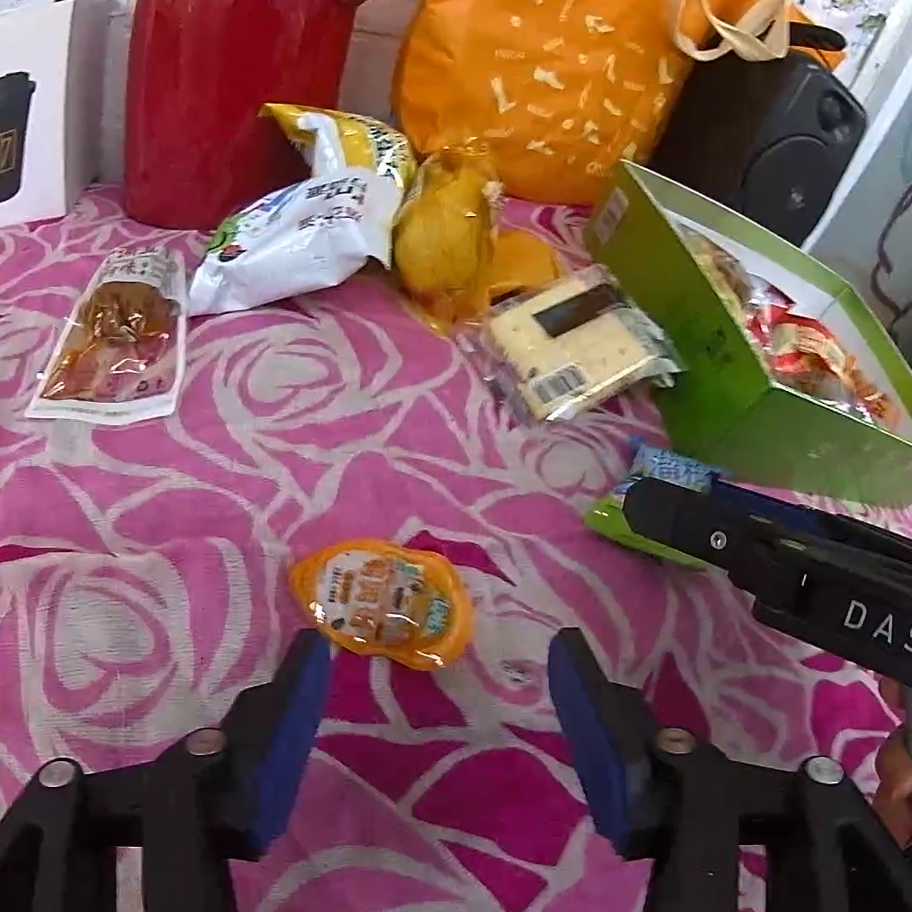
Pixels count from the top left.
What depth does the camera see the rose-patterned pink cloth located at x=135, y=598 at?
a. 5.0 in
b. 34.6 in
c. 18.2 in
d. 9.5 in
a.
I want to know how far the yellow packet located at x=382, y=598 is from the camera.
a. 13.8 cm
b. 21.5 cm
a.
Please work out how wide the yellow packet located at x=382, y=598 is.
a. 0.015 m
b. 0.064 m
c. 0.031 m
c.
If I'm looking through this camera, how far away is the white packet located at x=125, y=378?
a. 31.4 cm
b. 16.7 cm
b.
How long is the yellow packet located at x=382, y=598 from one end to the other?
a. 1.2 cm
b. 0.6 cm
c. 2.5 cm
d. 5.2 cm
d.
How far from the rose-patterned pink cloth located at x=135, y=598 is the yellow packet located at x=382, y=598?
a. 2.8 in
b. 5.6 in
a.
